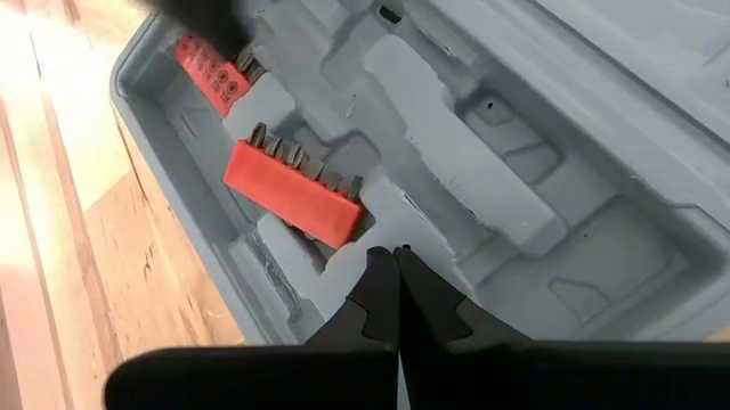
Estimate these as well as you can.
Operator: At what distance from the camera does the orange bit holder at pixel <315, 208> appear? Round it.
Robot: 12 cm
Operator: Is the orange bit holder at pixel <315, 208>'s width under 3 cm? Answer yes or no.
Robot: yes
